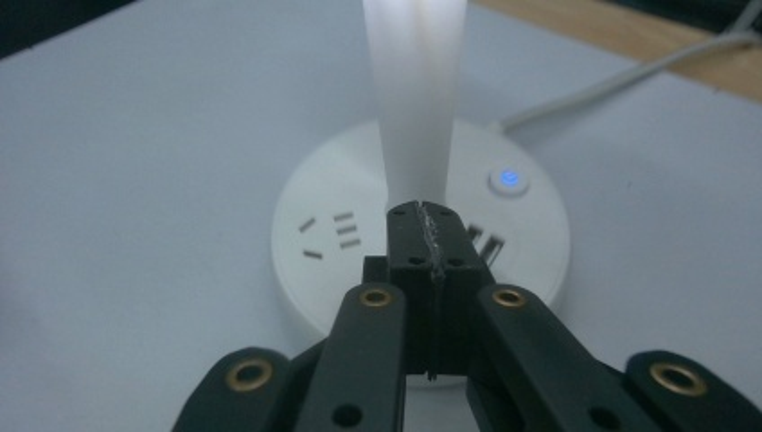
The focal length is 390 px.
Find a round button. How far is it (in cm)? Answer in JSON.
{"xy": [509, 179], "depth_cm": 15.7}
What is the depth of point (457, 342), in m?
0.078
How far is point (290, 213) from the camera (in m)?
0.156
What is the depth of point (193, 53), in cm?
27.9
